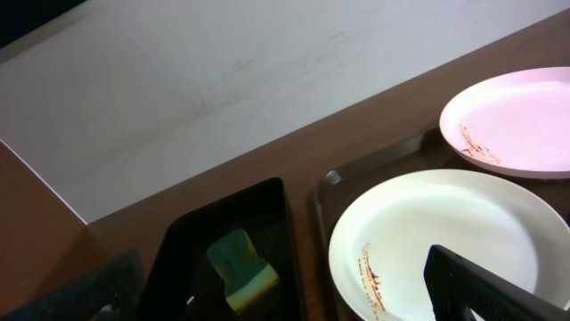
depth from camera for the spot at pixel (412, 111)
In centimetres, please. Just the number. 48.8
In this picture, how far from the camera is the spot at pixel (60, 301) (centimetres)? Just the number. 6.6
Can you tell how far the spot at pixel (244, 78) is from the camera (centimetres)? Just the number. 57.3
